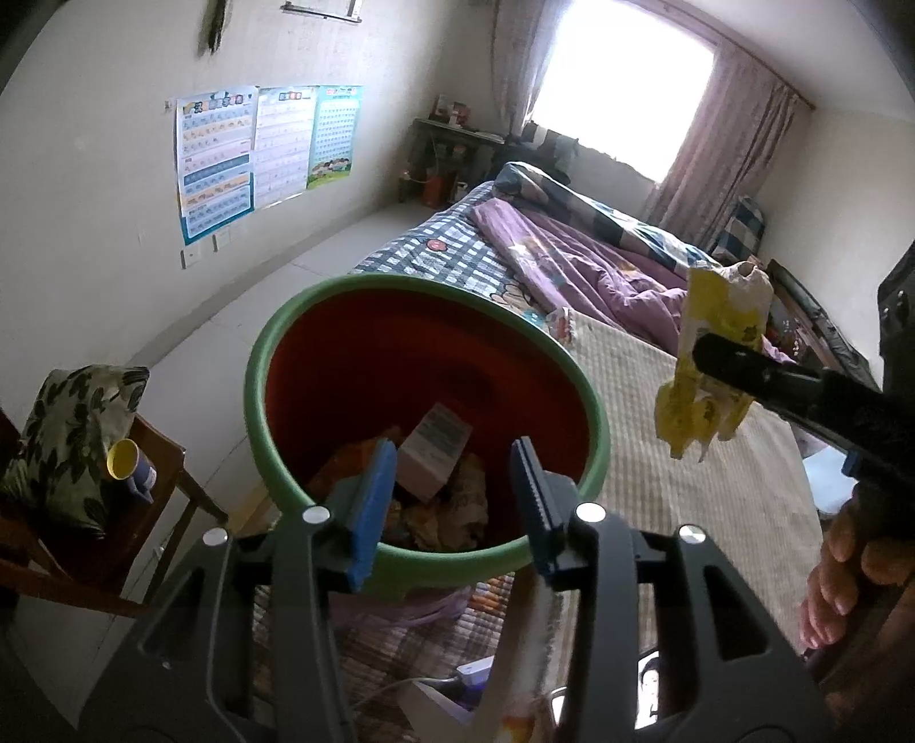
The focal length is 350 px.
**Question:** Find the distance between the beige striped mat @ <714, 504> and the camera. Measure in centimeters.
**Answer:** Its depth is about 28 centimeters.

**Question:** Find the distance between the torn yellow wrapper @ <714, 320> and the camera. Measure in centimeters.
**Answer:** Its depth is about 14 centimeters.

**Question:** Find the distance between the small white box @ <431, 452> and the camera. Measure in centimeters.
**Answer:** Its depth is about 31 centimeters.

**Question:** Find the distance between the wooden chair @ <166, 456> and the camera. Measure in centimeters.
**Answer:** Its depth is about 50 centimeters.

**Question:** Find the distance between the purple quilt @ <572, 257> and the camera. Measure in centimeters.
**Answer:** Its depth is about 133 centimeters.

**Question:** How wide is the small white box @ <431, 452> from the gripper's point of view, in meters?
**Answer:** Roughly 0.05 meters.

